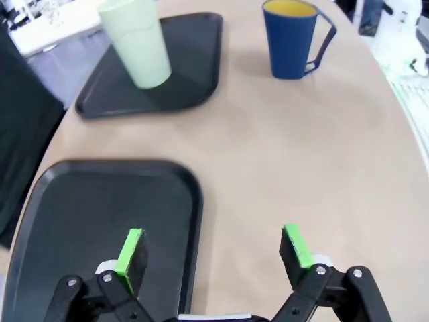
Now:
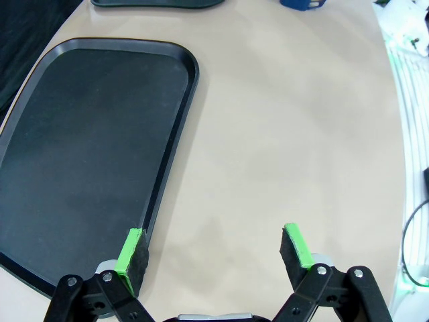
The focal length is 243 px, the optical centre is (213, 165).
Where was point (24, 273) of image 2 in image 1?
out of view
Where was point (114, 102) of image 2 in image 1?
[118, 239]
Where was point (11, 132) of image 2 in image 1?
[19, 266]
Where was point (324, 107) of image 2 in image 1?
[347, 196]
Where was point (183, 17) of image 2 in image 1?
[173, 120]
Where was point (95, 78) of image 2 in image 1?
[93, 209]
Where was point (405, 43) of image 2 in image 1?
[404, 69]
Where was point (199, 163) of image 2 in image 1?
[221, 299]
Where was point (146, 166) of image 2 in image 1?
[164, 309]
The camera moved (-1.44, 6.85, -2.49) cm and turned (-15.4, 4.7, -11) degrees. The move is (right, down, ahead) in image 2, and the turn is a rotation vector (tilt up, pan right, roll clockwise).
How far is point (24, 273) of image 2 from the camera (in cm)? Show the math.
In image 1: out of view, so can't triangulate
Depth ~ 20.5 cm
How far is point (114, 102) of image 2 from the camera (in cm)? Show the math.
In image 1: (118, 239)
Lens distortion: too large to triangulate
Depth ~ 27.7 cm
